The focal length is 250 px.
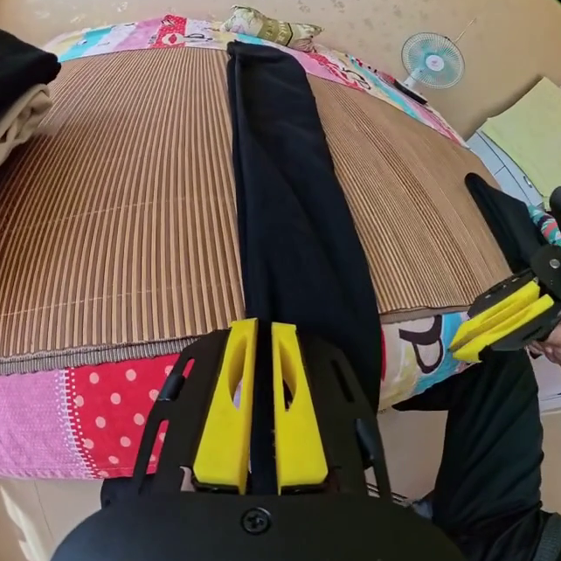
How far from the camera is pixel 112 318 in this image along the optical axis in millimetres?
203

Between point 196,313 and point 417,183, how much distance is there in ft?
2.077

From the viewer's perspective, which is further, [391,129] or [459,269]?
[391,129]

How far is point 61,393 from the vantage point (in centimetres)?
15.6

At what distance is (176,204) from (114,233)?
0.084 meters

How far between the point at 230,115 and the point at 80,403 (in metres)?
0.516

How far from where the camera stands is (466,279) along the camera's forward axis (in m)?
0.453

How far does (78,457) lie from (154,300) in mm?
175

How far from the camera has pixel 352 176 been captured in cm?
46.0

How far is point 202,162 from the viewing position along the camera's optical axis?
0.338 m

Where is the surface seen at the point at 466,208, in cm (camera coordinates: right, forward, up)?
(59.8, 67.1, 26.1)

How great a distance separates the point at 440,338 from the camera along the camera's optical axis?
34.0 cm

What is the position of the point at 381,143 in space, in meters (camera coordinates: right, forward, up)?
(0.283, 0.629, 0.397)

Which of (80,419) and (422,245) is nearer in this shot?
(80,419)

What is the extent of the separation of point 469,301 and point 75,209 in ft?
2.205

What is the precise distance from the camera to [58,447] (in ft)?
0.441

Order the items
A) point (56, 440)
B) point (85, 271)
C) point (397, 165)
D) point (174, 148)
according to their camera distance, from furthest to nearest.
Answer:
point (397, 165) > point (174, 148) > point (85, 271) > point (56, 440)

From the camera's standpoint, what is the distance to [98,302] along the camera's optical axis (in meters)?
0.206

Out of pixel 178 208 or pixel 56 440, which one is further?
pixel 178 208

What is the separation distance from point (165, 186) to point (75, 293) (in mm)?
174

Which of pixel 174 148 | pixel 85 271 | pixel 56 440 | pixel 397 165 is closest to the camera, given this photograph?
pixel 56 440

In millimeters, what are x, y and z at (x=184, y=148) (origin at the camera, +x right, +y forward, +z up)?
(-143, 345, 211)

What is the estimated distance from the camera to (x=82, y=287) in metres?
0.207
